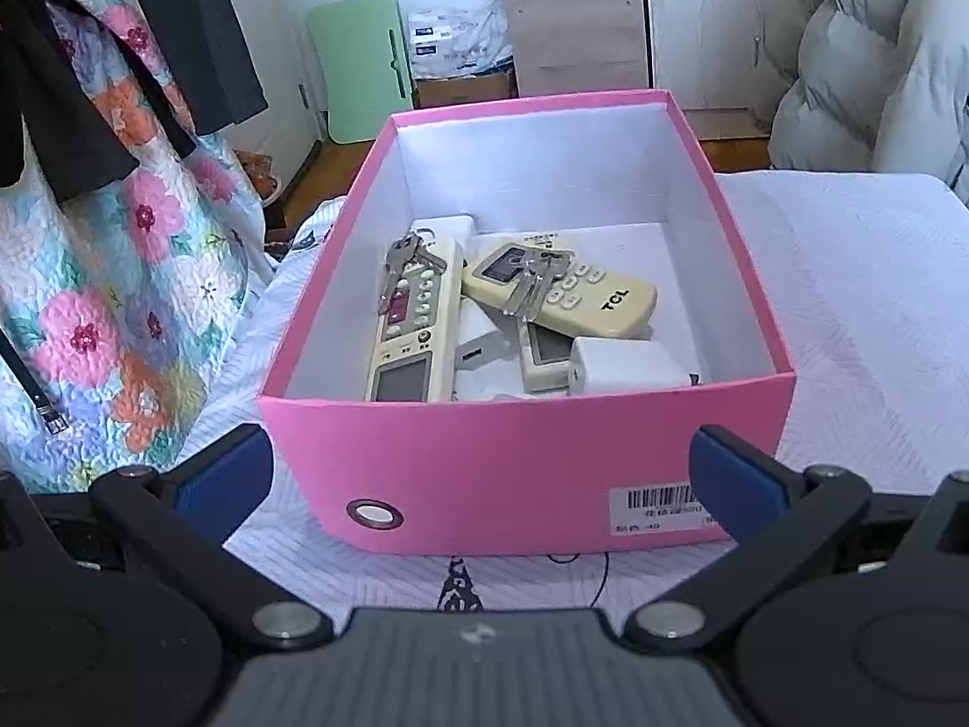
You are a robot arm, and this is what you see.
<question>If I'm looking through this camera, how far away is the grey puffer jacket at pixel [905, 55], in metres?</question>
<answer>0.744 metres</answer>
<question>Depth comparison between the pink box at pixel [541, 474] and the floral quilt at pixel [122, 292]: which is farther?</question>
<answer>the floral quilt</answer>
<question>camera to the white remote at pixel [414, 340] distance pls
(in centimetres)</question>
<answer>37.8 centimetres</answer>
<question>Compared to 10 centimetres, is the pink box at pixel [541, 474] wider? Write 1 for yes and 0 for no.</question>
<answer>1</answer>
